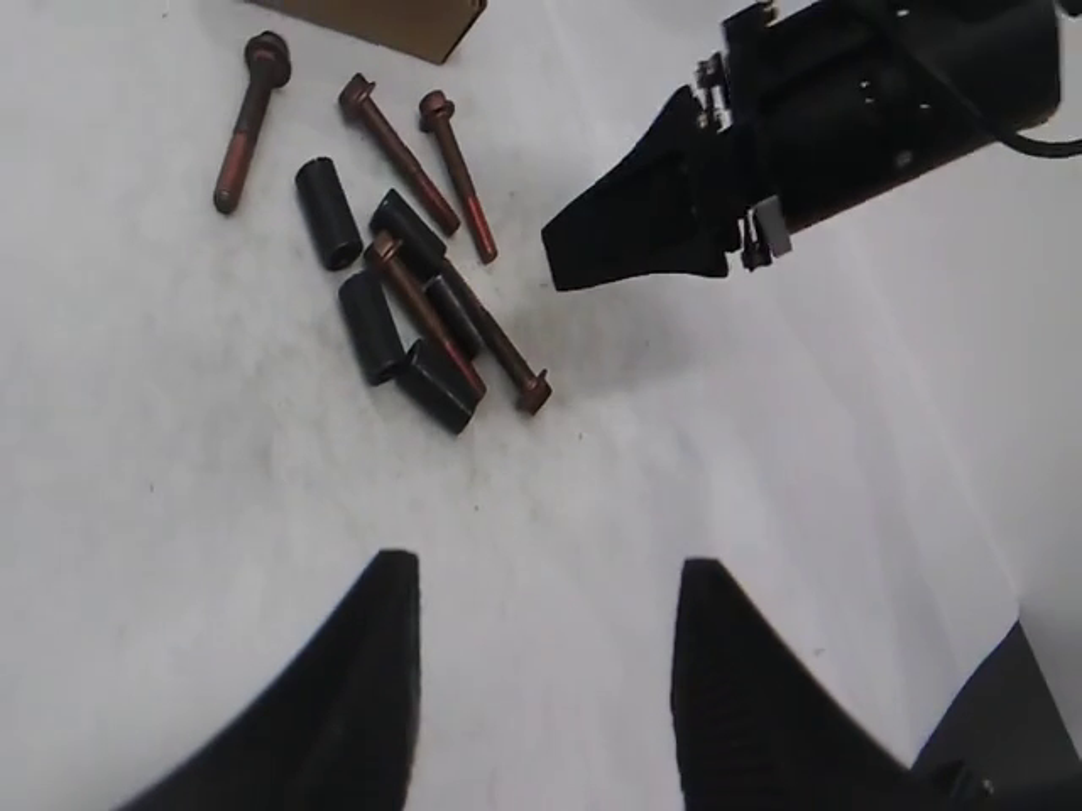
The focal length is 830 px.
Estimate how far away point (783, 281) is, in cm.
52.5
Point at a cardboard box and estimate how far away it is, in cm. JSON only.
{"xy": [426, 29], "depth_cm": 35.5}
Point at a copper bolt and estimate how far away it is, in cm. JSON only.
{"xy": [437, 108], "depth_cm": 34.6}
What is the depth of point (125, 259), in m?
0.244
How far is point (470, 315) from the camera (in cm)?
31.2
